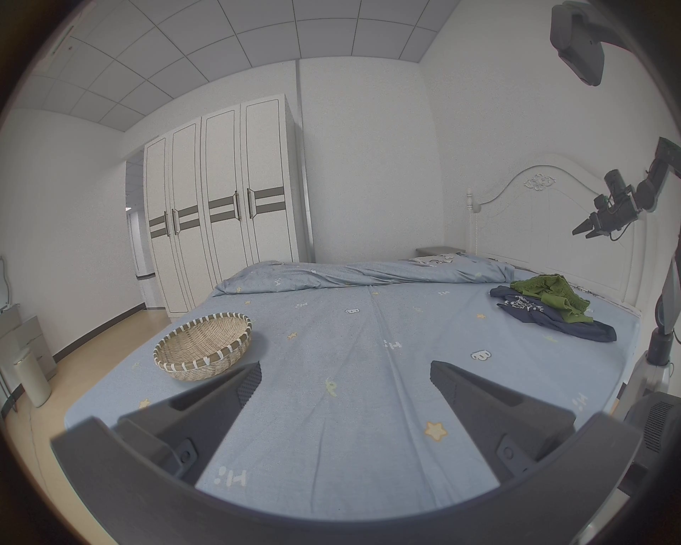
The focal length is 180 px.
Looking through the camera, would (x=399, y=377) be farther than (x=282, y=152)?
No

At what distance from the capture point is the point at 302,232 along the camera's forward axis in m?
1.683

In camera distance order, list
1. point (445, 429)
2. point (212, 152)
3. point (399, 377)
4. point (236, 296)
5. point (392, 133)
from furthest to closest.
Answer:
point (392, 133) → point (212, 152) → point (236, 296) → point (399, 377) → point (445, 429)

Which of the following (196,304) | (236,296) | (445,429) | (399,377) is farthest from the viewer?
(196,304)

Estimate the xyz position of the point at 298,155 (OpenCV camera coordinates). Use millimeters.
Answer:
(-438, -1223, 1681)

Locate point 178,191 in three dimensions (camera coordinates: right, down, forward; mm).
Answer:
(-1449, -739, 1225)

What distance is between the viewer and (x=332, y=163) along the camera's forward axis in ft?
5.757

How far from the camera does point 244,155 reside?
122.5cm

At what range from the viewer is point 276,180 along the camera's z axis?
1.299m

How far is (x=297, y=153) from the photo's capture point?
5.485 feet

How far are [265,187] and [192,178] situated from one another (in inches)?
28.29

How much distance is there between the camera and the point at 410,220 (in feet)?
6.316

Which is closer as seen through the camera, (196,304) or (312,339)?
(312,339)

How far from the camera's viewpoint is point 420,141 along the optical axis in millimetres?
1699

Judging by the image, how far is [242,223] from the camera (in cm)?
135.3

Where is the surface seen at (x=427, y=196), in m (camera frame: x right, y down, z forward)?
(0.986, -0.878, 1.867)

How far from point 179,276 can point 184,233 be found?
42.2 cm

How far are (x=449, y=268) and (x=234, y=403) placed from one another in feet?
3.260

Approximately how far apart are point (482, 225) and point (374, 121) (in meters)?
1.554

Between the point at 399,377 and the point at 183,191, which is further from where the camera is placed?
the point at 183,191

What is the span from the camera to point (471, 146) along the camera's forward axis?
1184mm

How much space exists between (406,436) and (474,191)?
1810 mm

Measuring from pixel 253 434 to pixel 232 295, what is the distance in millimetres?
870
